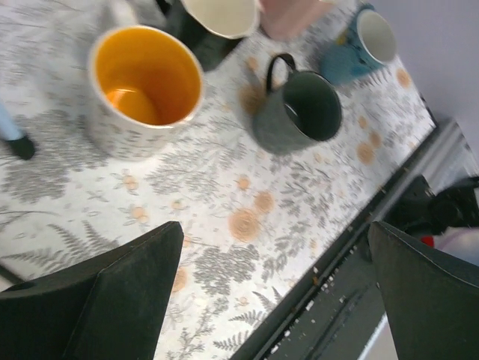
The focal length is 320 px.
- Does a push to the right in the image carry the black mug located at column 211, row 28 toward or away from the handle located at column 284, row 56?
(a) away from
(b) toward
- (b)
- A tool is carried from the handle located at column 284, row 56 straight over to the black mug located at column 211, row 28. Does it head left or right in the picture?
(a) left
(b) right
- (a)
